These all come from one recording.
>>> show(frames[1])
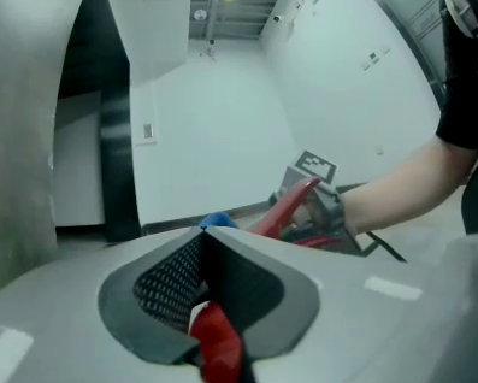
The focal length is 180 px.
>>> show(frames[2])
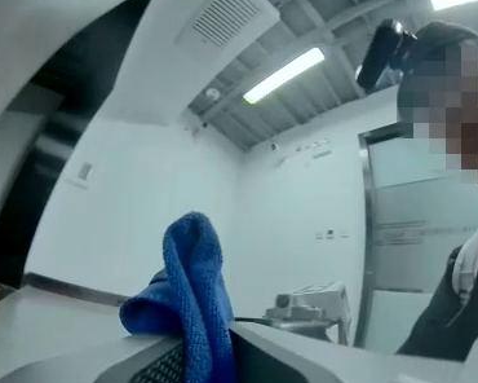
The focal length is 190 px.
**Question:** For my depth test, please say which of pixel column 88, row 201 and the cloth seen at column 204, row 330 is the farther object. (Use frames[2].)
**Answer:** pixel column 88, row 201

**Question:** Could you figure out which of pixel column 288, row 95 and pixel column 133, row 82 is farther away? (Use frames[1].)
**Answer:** pixel column 288, row 95

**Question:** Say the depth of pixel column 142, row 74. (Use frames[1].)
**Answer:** around 2.21 metres

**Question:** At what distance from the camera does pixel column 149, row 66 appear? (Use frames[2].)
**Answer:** around 2.00 metres

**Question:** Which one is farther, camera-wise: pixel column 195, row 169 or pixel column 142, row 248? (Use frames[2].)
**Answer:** pixel column 195, row 169

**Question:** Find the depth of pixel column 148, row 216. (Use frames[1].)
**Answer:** around 2.29 metres

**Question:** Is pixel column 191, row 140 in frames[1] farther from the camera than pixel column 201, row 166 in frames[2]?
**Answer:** no

